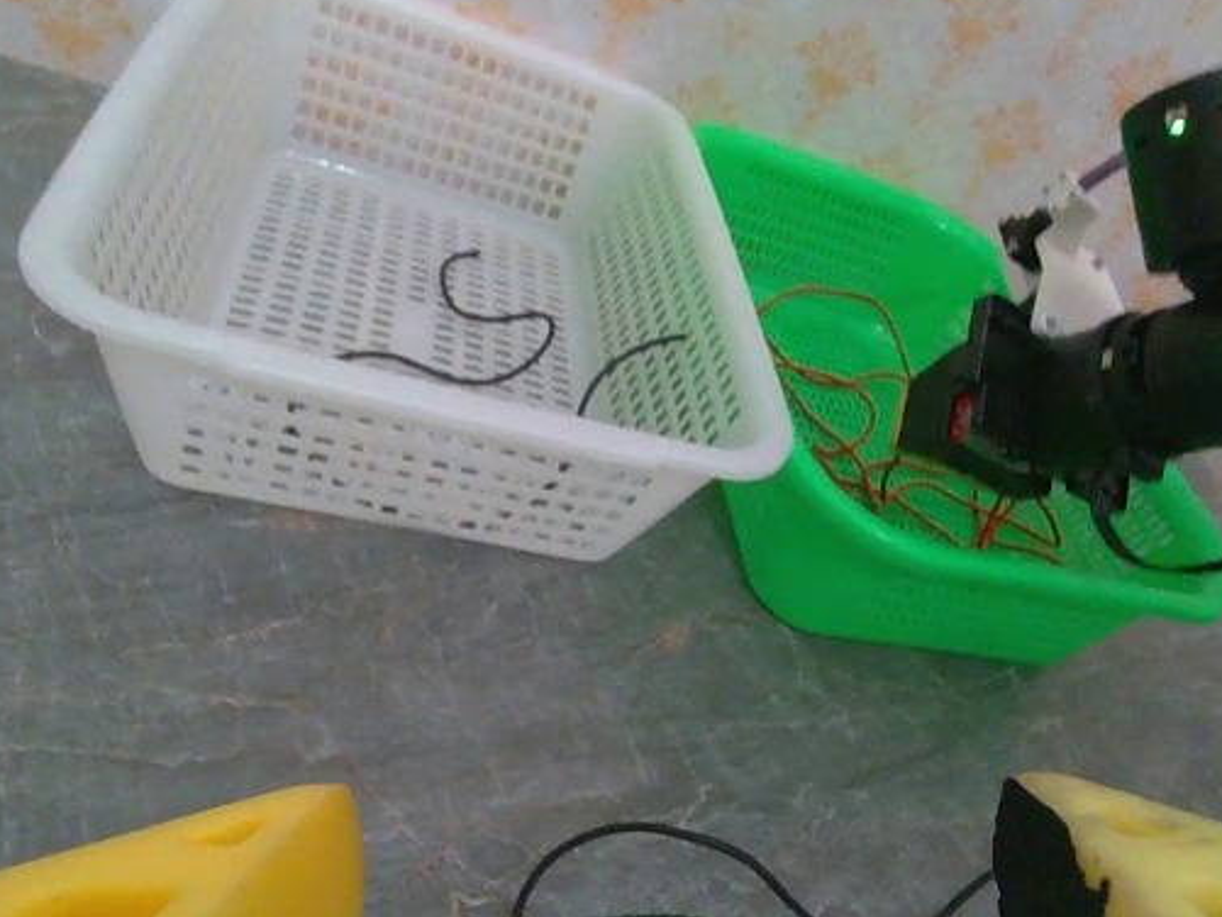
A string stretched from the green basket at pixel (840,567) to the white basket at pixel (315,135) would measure 0.393 m.
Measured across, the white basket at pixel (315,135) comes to 0.264 m.
